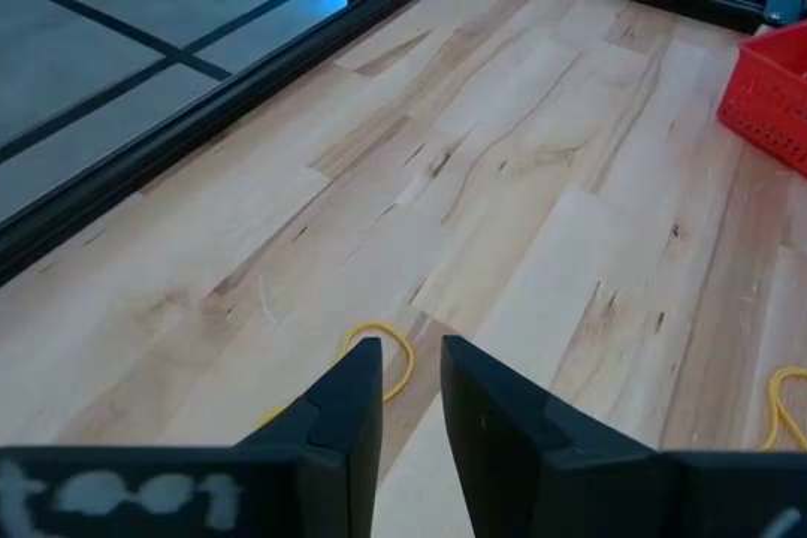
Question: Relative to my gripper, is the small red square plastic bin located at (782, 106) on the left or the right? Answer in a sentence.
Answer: Compared with the jaws, the small red square plastic bin located at (782, 106) is off to the right.

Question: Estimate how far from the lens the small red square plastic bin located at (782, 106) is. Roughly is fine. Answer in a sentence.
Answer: The small red square plastic bin located at (782, 106) lies at roughly 336 millimetres from the camera.

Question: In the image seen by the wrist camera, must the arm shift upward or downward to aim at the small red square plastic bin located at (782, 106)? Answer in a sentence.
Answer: To line up on the small red square plastic bin located at (782, 106), the camera view shows the gripper should go up.

